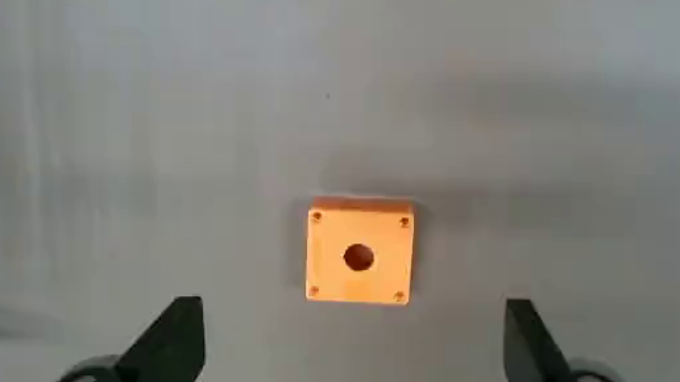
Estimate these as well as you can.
Input: Does the extended centerline of the gripper come within 20 mm of the square orange plastic button box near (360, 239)? Reply YES or NO.
Output: NO
Input: Forward distance along the tool axis, fingertips to the square orange plastic button box?
Output: around 212 mm
